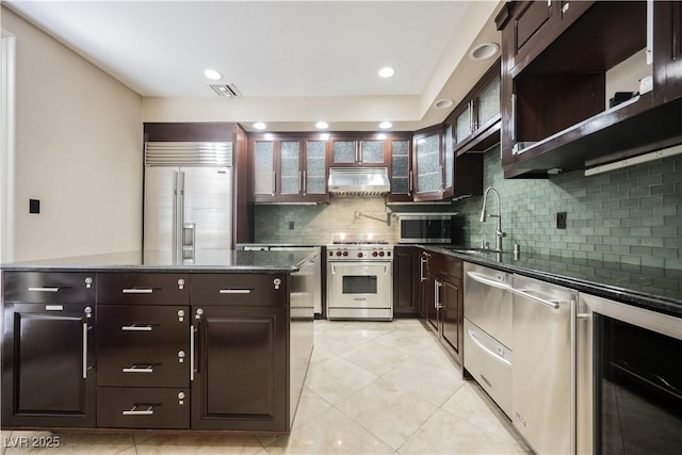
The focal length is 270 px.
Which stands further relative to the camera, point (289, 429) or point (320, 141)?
point (320, 141)

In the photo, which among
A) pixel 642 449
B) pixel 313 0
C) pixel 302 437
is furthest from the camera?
pixel 313 0

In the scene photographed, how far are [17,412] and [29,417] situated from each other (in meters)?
0.07

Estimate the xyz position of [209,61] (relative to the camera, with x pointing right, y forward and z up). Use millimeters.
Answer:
(-1248, 2588, 1576)

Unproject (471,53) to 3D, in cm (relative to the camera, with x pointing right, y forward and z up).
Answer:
(98, 204, 130)

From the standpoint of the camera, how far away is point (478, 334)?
1.85 m

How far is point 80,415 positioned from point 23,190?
5.53 feet

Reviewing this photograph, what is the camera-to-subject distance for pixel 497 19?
1696 mm

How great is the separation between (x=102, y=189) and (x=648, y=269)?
417 centimetres

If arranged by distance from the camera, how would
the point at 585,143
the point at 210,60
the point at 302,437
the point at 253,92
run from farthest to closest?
1. the point at 253,92
2. the point at 210,60
3. the point at 302,437
4. the point at 585,143

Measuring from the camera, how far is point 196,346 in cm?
141

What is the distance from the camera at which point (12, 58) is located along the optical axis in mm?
1954

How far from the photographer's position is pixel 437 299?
2.64 m

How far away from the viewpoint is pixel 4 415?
56.7 inches

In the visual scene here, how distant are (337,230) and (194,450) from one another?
2898mm

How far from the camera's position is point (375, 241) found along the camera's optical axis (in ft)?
12.9

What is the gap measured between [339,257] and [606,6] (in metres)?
2.88

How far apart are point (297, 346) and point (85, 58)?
322 centimetres

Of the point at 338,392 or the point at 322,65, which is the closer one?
the point at 338,392

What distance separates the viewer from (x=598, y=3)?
1.12m

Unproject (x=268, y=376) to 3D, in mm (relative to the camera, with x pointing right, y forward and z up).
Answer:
(-375, 1400, -766)

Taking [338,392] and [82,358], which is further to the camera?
[338,392]

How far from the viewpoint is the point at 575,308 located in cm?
106
